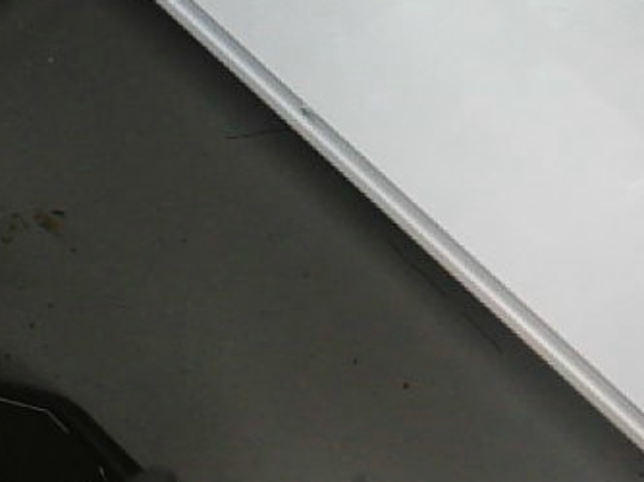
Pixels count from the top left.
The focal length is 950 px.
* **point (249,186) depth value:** 120.7 centimeters
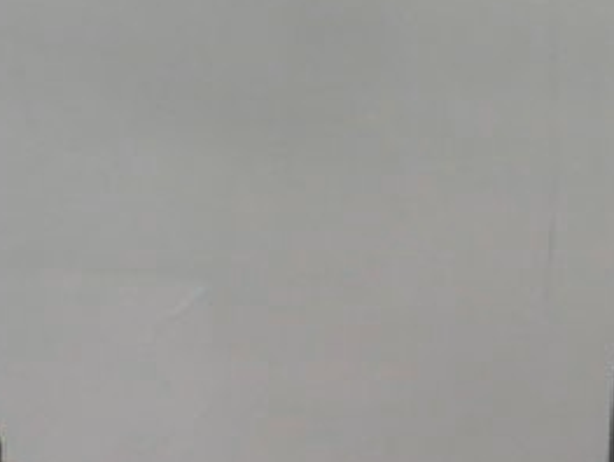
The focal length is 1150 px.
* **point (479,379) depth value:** 40.6 centimeters
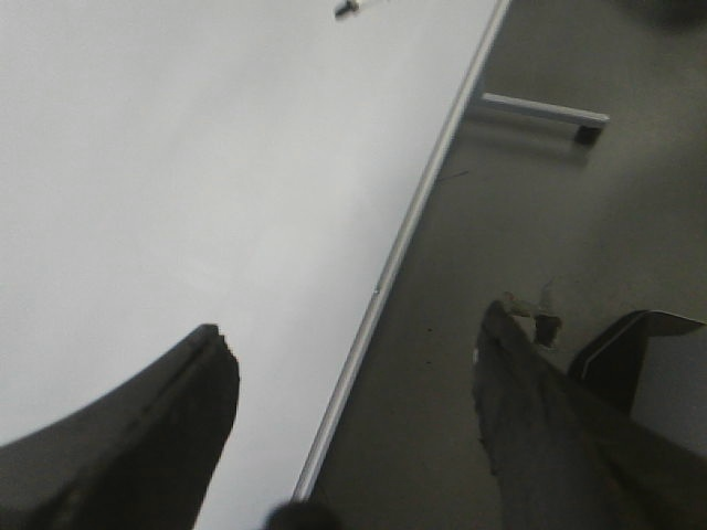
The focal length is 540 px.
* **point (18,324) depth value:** 31.6 centimeters
